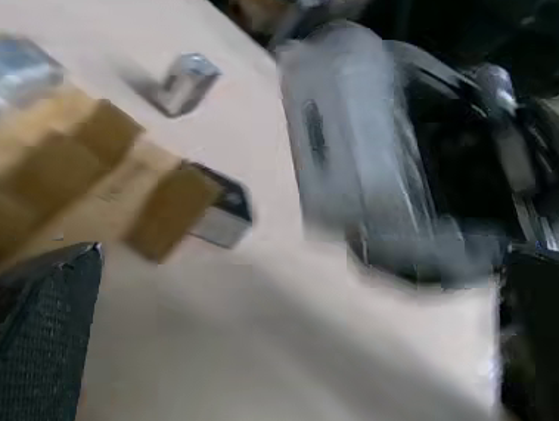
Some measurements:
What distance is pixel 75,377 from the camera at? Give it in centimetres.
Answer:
I'd say 8.7 cm.
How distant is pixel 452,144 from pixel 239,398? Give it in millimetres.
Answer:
Just about 135 mm.
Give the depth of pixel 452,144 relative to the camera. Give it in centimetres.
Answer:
Roughly 18.6 cm.
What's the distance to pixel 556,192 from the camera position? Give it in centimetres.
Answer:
17.5 cm, roughly.
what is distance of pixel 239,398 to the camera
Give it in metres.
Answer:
Roughly 0.245 m from the viewpoint.
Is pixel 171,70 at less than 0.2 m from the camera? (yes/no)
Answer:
No.
